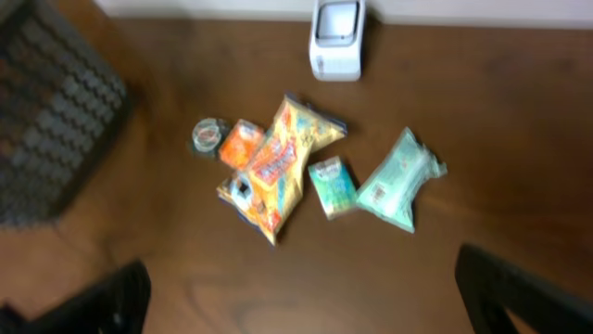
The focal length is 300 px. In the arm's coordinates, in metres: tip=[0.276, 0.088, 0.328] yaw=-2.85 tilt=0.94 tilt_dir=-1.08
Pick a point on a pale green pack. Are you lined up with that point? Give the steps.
Pale green pack: at (410, 166)
Where the gripper would land if lowered vertically: (363, 312)
Error right in the picture ≈ 0.082 m
Error up in the picture ≈ 0.176 m
Picture right, in the arm's axes = (cos(yaw), sin(yaw)) = (cos(-2.85), sin(-2.85)) = (-0.958, -0.287)
Picture up, in the arm's axes = (-sin(yaw), cos(yaw)) = (0.287, -0.958)
Move = error right × picture right + error up × picture up = 0.082 × (-0.958, -0.287) + 0.176 × (0.287, -0.958) = (-0.028, -0.192) m
Target = tip + move = (0.276, 0.088) + (-0.028, -0.192) = (0.248, -0.104) m
Distance to move = √((-0.028)² + (-0.192)²) = 0.194 m
Lined up (within 0.02 m)? 0.194 ≥ 0.02, so no
